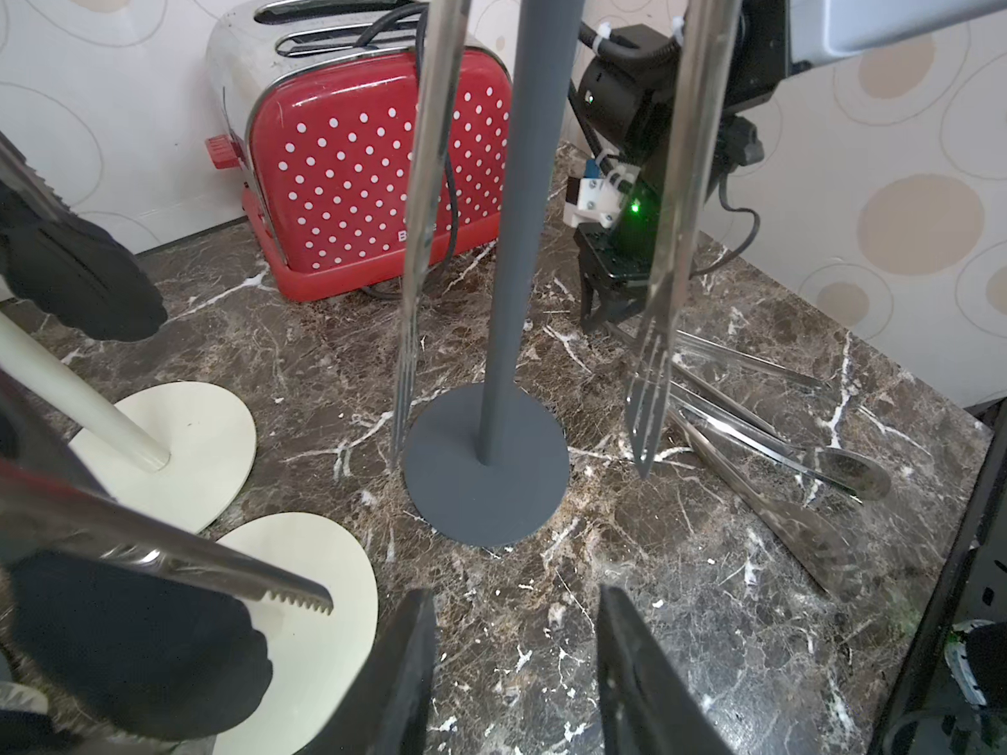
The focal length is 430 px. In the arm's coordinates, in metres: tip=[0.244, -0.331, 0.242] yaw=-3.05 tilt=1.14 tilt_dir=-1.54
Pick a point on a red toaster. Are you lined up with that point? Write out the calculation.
Red toaster: at (320, 99)
Where the gripper would land if lowered vertically: (471, 692)
Offset right in the image ≈ -0.139 m
Offset up in the image ≈ 0.328 m
Image right, in the arm's axes = (cos(yaw), sin(yaw)) = (cos(-3.05), sin(-3.05)) = (-0.996, -0.091)
Image up, in the arm's axes = (-sin(yaw), cos(yaw)) = (0.091, -0.996)
Move = offset right × image right + offset up × image up = -0.139 × (-0.996, -0.091) + 0.328 × (0.091, -0.996) = (0.168, -0.314) m
Target = tip + move = (0.244, -0.331) + (0.168, -0.314) = (0.412, -0.645) m
Length of the move = √(0.168² + (-0.314)²) = 0.356 m
Lined up (within 0.02 m)? 0.356 ≥ 0.02, so no
